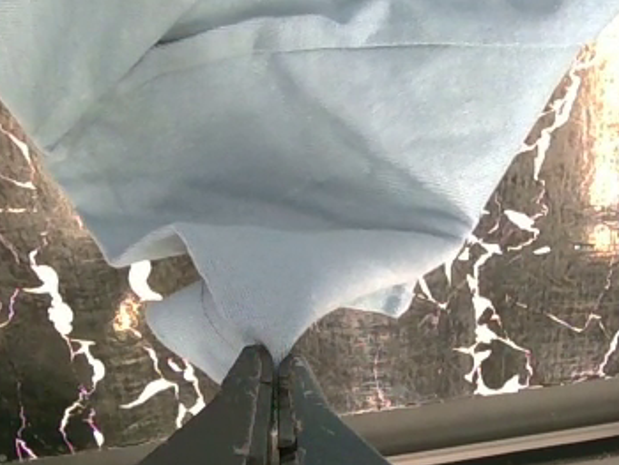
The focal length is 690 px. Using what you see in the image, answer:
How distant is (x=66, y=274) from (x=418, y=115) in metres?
0.134

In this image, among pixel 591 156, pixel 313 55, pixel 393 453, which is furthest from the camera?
pixel 393 453

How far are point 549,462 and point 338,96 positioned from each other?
198mm

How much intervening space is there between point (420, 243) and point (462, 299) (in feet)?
0.190

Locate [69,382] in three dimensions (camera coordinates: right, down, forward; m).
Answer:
(-0.093, 0.058, 0.261)

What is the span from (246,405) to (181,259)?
14.9 centimetres

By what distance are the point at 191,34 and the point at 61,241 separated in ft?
0.278

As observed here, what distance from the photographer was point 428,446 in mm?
297

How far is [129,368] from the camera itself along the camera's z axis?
26.2 centimetres

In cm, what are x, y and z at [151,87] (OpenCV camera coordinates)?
(-5.0, -4.6, 22.0)

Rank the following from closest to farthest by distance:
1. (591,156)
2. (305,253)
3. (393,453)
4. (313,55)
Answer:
(305,253), (313,55), (591,156), (393,453)

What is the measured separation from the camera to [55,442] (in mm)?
271

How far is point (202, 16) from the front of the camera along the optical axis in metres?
0.215

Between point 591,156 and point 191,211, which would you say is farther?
point 591,156

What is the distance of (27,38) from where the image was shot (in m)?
0.192

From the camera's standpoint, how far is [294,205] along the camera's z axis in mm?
226

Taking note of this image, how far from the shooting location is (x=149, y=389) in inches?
10.51

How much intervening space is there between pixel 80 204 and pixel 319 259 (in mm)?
90

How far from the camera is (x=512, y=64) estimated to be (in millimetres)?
218

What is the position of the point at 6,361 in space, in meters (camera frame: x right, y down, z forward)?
(-0.115, 0.049, 0.254)

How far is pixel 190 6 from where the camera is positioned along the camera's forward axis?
21.2 centimetres

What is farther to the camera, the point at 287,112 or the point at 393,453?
the point at 393,453
